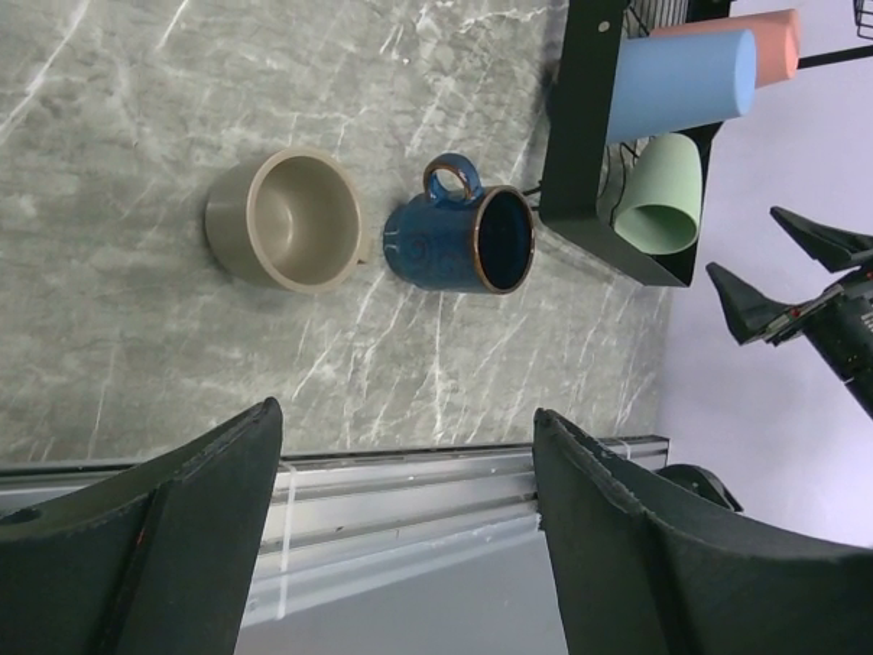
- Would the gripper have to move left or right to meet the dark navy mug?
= right
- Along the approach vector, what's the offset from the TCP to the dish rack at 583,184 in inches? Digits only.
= 11.4
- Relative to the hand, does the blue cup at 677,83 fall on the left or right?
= right
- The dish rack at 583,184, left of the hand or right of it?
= right
